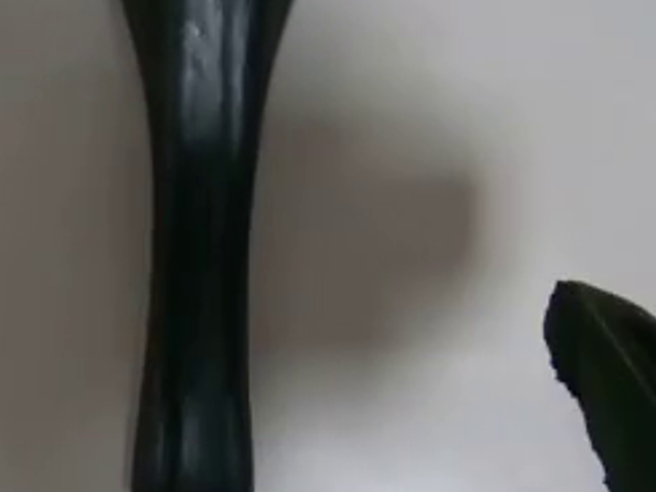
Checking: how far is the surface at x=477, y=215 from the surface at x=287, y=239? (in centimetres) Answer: About 3.1 cm apart.
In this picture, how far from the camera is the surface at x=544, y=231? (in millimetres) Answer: I'd estimate 155 mm.
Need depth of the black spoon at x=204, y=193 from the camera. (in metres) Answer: 0.126 m or so.
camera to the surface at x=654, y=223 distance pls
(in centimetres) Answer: That's 15.8 cm.
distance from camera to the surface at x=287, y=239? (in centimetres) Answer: Roughly 14.7 cm from the viewpoint.
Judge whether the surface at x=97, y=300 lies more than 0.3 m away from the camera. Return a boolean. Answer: False
